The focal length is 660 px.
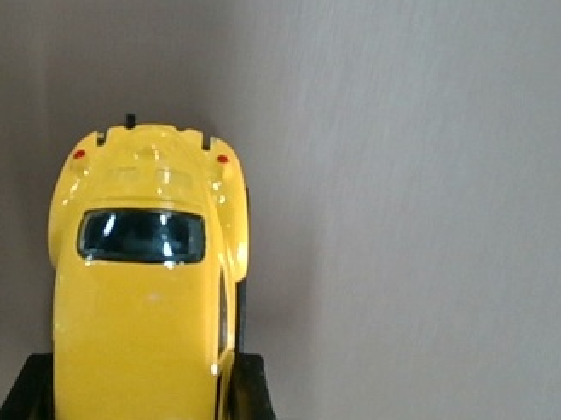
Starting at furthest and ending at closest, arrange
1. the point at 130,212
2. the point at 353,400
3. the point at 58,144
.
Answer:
the point at 353,400, the point at 58,144, the point at 130,212

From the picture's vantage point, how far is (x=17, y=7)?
155 millimetres

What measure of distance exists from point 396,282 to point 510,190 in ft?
0.122

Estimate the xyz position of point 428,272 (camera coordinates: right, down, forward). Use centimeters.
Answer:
(3.8, 1.6, 18.2)

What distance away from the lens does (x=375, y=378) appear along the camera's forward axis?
0.188 metres

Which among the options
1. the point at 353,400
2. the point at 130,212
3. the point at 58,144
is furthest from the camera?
the point at 353,400

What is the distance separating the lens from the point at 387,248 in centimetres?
17.9

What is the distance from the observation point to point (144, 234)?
0.122 metres

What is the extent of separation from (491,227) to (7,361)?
0.134 m

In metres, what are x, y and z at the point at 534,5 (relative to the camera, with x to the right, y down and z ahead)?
(0.062, -0.050, 0.168)

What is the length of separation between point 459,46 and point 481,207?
0.041 meters

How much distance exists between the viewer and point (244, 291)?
6.94 inches

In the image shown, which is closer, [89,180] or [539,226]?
[89,180]

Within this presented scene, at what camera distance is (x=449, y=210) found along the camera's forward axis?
0.178m

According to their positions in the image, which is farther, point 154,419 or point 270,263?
point 270,263

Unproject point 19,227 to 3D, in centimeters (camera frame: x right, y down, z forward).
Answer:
(-6.9, 0.5, 16.8)

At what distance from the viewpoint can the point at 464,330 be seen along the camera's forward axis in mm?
187

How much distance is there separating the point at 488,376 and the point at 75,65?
13.6 cm

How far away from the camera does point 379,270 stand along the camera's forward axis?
0.592ft

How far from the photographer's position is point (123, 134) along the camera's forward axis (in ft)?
0.430

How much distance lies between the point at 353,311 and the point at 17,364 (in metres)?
0.092

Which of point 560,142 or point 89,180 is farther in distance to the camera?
point 560,142

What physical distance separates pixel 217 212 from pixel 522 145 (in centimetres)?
8.7
